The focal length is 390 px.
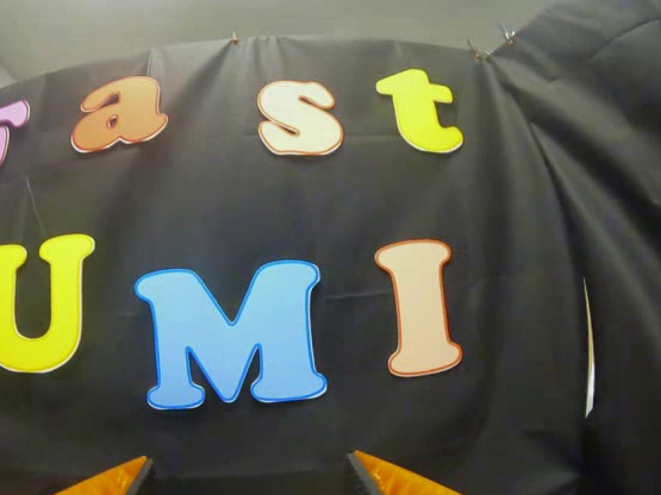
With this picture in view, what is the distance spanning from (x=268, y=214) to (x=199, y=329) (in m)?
0.28

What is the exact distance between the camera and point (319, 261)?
28.61 inches

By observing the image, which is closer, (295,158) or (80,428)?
(80,428)

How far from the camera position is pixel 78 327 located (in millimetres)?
588

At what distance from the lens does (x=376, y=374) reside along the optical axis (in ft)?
2.24

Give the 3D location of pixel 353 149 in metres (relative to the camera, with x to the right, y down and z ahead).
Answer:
(0.058, -0.246, 0.820)

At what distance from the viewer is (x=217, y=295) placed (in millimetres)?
674

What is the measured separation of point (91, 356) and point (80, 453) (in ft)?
0.78

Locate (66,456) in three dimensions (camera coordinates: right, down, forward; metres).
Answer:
(-0.502, 0.460, 0.500)

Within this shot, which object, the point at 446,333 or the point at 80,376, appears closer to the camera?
the point at 80,376

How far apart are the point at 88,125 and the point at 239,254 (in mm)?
521

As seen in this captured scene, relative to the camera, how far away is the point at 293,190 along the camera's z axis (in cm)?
76.1

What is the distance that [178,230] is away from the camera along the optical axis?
696mm

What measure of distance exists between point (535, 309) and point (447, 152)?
17.50 inches

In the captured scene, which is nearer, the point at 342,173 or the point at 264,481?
the point at 264,481

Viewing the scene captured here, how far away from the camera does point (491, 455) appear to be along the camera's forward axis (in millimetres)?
664

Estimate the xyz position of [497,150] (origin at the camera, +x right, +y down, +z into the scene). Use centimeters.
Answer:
(43.2, -28.6, 87.4)

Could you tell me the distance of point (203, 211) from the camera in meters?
0.72

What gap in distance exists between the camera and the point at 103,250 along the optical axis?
648 millimetres

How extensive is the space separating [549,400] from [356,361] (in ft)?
1.59

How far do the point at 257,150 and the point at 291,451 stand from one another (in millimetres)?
694
